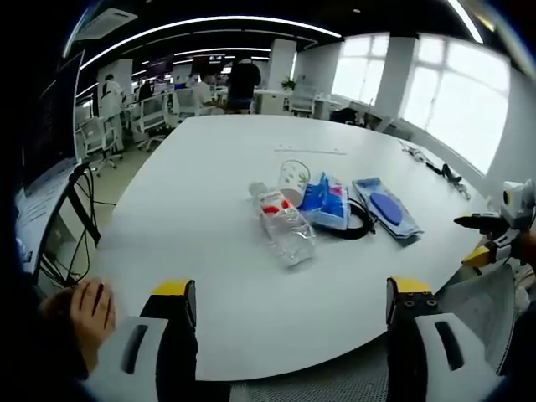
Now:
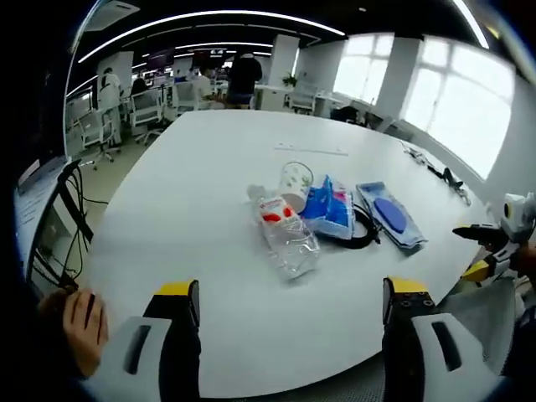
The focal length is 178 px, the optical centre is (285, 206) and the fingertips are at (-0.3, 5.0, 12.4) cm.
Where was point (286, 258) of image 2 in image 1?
[285, 247]
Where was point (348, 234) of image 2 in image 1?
[344, 225]
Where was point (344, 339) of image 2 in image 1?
[342, 323]
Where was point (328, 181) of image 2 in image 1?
[325, 177]
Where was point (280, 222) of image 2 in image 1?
[279, 213]
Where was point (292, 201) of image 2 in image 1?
[290, 195]
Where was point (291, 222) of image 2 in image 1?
[288, 213]
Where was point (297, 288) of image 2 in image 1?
[296, 275]
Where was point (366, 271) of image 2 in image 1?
[363, 260]
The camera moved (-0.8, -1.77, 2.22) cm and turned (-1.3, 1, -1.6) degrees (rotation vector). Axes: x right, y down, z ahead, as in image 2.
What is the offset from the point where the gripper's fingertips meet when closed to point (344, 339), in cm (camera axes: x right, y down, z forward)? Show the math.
In image 1: (342, 323)
Lens distortion: too large to triangulate
Depth by eye ≈ 17.3 cm
Right of the camera ≈ 7.6 cm
Down from the camera ≈ 17.2 cm
Offset = (right, down, depth) - fingertips = (7.6, 17.2, 17.3) - (-0.3, 5.0, 12.4) = (7.9, 12.2, 4.9) cm
If I closed now, would that point be between the fingertips? no
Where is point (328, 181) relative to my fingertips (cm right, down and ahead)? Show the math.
In image 1: (325, 177)
Lens distortion: small
Without the rotation = (325, 177) rotated by (1.3, -1, 1.6) degrees = (323, 174)
Parallax in y = 174 - 181 = -7 px, too small to triangulate
Depth by eye ≈ 34.5 cm
Right of the camera ≈ 8.6 cm
Down from the camera ≈ -5.0 cm
Offset = (right, down, depth) - fingertips = (8.6, -5.0, 34.5) - (-0.3, 5.0, 12.4) = (8.9, -10.0, 22.1) cm
If I closed now, would that point be between the fingertips? no
